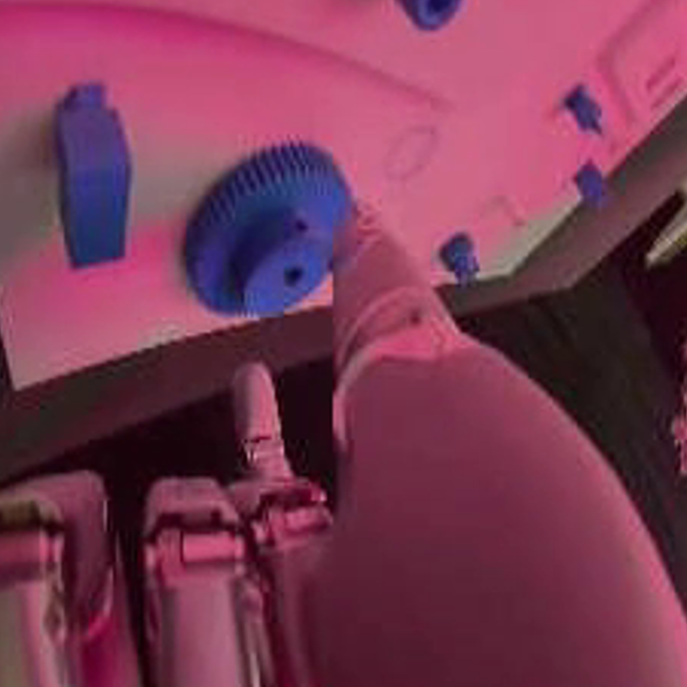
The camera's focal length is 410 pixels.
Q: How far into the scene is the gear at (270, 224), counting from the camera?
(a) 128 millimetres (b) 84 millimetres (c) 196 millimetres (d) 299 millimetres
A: (a) 128 millimetres
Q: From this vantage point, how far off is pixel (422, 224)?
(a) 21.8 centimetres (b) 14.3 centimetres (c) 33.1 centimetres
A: (a) 21.8 centimetres
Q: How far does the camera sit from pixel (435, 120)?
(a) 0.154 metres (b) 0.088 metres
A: (a) 0.154 metres
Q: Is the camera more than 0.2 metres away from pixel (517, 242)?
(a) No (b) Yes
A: (b) Yes
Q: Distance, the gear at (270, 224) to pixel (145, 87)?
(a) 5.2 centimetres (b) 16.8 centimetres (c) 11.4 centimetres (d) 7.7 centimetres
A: (a) 5.2 centimetres
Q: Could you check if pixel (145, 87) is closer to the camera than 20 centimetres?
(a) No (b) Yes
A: (b) Yes
